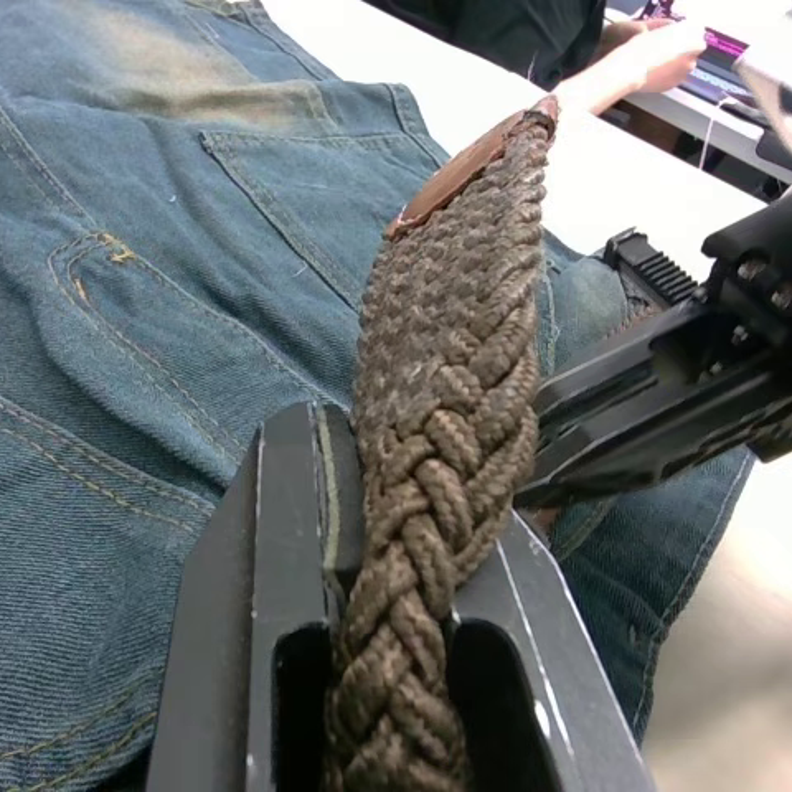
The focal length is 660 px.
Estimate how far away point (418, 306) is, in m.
0.077
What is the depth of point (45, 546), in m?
0.162
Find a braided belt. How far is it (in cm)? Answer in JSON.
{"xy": [449, 414], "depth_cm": 6.3}
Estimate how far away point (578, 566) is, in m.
0.196
